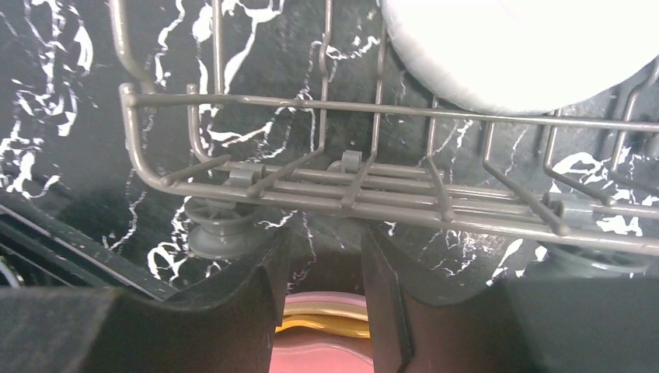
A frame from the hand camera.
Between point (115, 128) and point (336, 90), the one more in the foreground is point (336, 90).
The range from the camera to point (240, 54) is 19.3cm.
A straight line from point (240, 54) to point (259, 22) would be 2.1cm long.
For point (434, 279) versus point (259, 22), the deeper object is point (259, 22).
